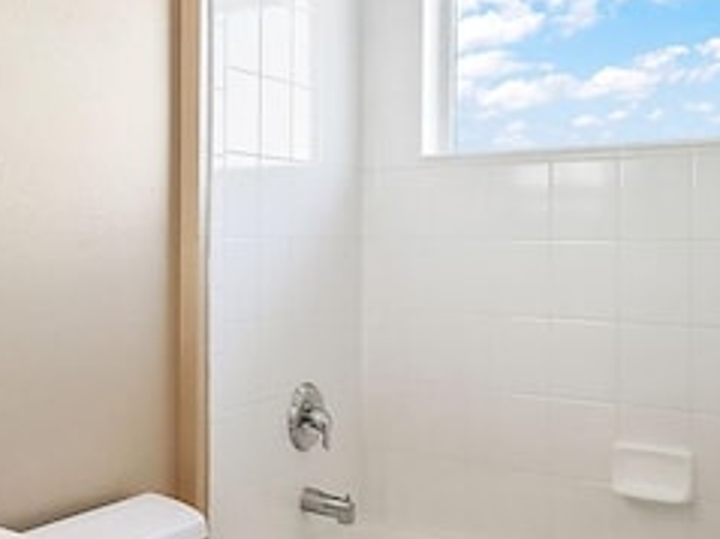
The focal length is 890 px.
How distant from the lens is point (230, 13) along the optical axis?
83.8 inches

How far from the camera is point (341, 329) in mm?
2672

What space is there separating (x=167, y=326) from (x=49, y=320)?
0.38 metres

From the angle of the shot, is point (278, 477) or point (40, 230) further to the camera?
point (278, 477)

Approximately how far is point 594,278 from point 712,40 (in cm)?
67

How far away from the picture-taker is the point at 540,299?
2603 mm

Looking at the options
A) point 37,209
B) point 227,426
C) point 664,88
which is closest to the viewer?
point 37,209

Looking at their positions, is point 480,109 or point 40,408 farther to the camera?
point 480,109

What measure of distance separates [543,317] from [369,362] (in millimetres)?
511

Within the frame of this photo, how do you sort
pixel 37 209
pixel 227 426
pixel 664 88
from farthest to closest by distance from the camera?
pixel 664 88
pixel 227 426
pixel 37 209

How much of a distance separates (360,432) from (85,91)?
143 cm

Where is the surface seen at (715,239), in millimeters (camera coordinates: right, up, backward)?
(810, 77, -2449)

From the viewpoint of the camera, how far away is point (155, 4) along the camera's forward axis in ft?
6.46

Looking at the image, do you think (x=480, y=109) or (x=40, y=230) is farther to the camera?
(x=480, y=109)

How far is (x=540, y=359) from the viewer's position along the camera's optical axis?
2.60 m

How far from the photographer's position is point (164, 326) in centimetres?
201

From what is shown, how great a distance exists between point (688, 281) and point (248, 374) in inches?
43.3

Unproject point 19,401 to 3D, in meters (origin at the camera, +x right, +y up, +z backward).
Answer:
(-0.65, -0.26, -1.61)

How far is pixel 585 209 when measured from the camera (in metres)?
2.56

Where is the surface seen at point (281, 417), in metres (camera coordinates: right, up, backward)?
(-0.22, -0.38, -2.36)

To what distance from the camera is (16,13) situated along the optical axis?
157 cm

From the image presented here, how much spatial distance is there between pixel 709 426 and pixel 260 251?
116 cm

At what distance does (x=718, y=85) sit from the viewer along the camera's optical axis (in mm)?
2553
